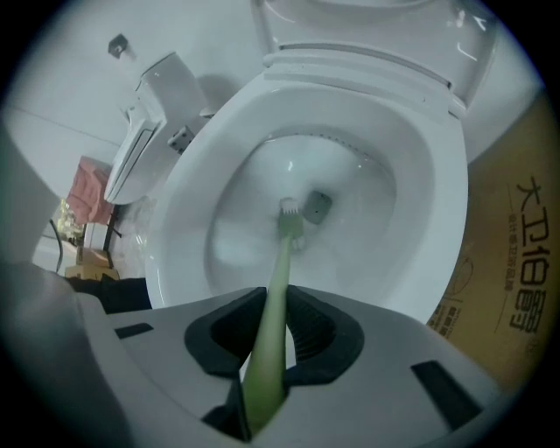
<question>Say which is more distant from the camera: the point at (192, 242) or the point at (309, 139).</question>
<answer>the point at (309, 139)</answer>
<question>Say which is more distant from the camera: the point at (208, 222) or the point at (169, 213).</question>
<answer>the point at (208, 222)</answer>
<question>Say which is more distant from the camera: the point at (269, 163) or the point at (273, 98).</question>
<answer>the point at (269, 163)</answer>
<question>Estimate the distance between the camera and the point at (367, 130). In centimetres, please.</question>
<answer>approximately 15.5cm</answer>
